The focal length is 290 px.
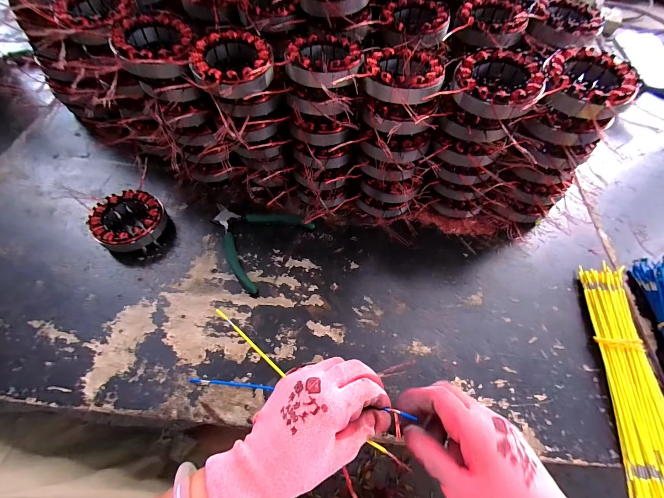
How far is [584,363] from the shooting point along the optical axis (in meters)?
0.334

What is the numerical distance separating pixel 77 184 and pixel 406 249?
0.487 m

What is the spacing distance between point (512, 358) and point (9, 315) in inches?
22.99

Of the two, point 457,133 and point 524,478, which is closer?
point 524,478

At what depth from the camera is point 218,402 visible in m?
0.299

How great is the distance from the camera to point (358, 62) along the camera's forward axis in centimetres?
31.9

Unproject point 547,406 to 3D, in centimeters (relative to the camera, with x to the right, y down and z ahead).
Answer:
(22.7, 16.6, 31.0)

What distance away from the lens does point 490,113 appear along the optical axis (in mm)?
301

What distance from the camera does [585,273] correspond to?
0.382m

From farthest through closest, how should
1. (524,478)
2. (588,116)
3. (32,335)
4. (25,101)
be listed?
(25,101), (32,335), (588,116), (524,478)

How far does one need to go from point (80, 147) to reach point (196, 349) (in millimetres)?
422

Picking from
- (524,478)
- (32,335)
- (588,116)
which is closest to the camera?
(524,478)

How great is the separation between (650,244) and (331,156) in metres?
0.471

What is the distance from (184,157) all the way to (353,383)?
0.370 meters

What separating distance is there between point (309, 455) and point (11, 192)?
1.843ft

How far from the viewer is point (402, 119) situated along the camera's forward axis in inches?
12.55

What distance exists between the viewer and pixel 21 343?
319 mm

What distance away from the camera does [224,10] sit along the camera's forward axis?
0.396 metres

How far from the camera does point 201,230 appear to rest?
41.7cm

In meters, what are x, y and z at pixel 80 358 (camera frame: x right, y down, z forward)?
(-0.271, 0.119, 0.316)

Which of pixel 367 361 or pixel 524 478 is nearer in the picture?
pixel 524 478

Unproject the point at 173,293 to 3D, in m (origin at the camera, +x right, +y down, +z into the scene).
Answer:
(-0.197, 0.055, 0.366)

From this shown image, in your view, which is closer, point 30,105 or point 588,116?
point 588,116
